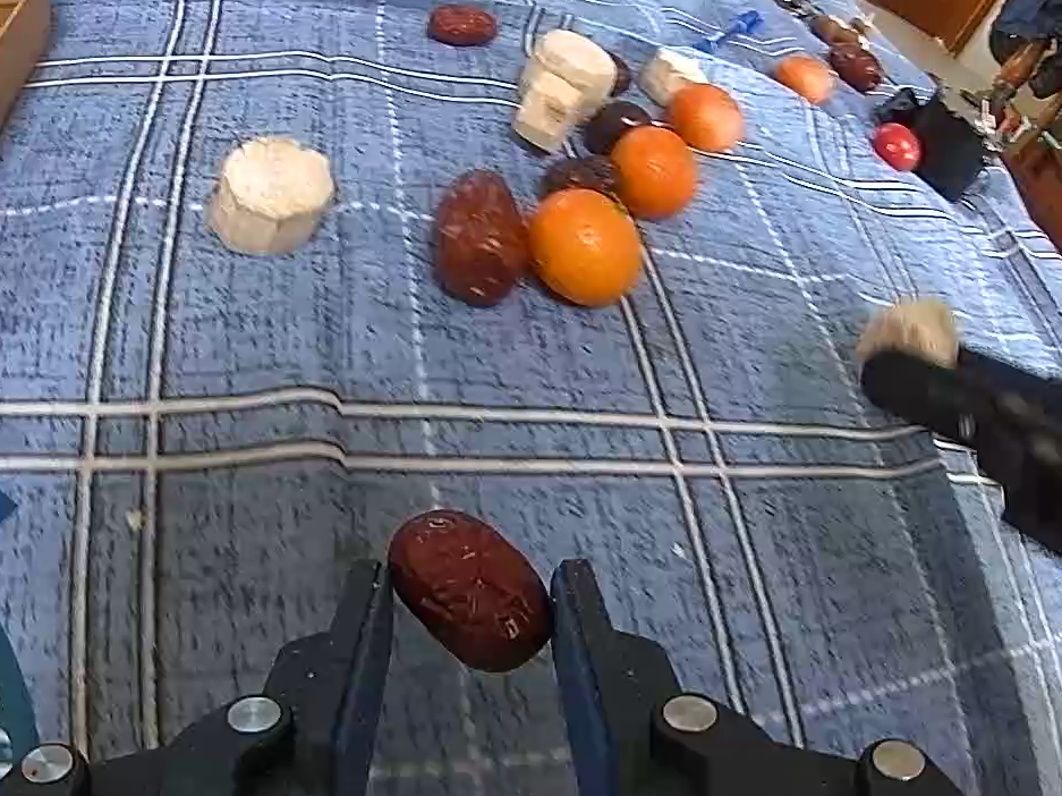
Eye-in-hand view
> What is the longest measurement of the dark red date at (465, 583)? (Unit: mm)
32 millimeters.
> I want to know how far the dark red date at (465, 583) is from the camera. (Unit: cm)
11.1 centimeters.
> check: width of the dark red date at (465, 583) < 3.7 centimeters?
Yes.
